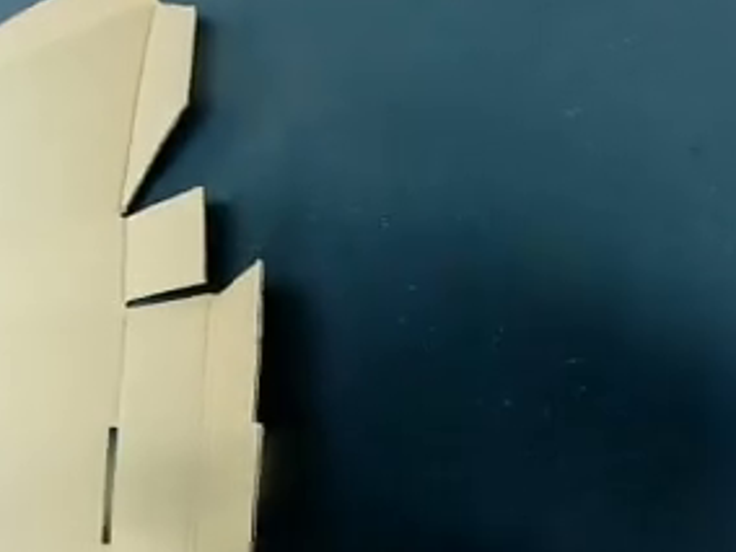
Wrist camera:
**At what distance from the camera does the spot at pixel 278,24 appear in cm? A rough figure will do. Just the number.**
23

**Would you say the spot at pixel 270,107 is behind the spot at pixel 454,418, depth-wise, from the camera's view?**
Yes.

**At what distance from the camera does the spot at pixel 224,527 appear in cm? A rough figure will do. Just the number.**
15

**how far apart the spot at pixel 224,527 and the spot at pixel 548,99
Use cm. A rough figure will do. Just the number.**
19

